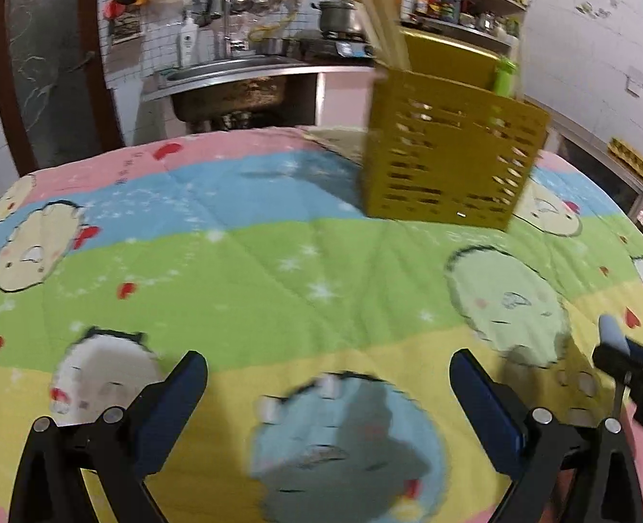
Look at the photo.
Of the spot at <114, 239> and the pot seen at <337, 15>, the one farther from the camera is the pot seen at <337, 15>.
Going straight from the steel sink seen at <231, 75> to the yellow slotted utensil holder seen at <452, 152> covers 83.6 centimetres.
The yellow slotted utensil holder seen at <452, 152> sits 20.9 centimetres from the camera.
